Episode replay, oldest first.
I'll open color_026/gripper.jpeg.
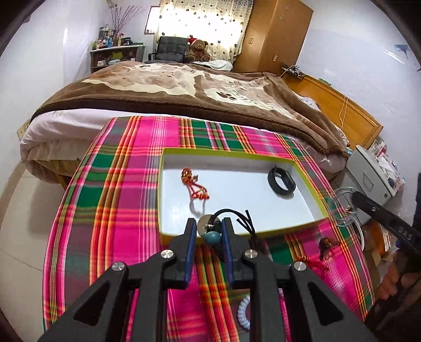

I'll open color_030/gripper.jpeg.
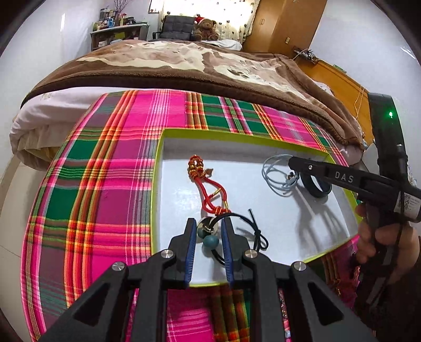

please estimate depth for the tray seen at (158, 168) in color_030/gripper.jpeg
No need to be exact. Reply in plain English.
Estimated at 14cm.
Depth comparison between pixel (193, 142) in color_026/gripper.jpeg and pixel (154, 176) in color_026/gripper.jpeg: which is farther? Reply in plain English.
It would be pixel (193, 142) in color_026/gripper.jpeg.
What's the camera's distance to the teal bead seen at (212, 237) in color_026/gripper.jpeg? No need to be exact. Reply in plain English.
12cm or so.
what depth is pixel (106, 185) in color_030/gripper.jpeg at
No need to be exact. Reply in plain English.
It's about 14cm away.
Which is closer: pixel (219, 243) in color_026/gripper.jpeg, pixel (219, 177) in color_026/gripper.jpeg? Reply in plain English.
Should be pixel (219, 243) in color_026/gripper.jpeg.
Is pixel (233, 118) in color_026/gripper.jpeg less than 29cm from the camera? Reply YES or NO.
NO.
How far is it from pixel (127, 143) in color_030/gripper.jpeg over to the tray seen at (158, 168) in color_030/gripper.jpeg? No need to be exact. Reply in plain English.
8cm or so.
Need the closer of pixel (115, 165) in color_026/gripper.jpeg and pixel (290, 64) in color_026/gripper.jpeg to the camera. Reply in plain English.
Should be pixel (115, 165) in color_026/gripper.jpeg.
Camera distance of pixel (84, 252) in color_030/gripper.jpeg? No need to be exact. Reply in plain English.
Around 10cm.
